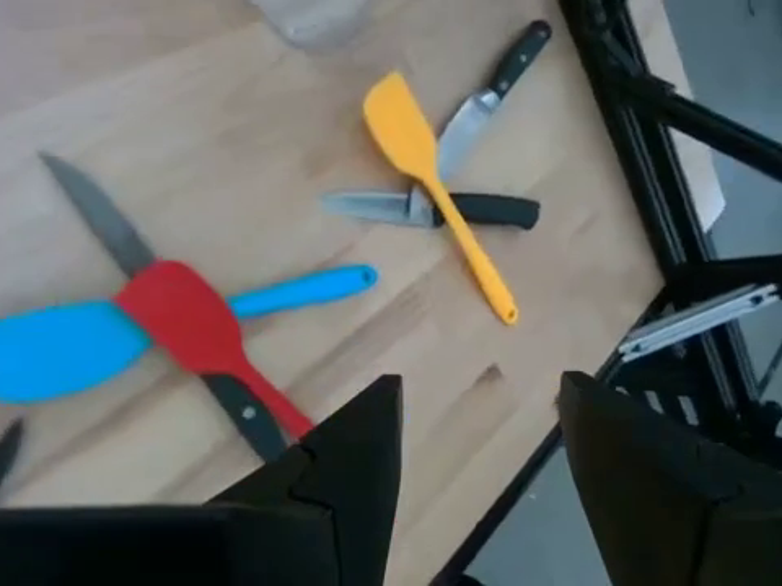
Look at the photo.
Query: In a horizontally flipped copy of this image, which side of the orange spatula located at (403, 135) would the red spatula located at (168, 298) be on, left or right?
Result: right
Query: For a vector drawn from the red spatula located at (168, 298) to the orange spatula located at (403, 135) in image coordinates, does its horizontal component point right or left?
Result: right
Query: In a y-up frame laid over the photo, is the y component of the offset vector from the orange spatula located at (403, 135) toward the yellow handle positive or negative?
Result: negative
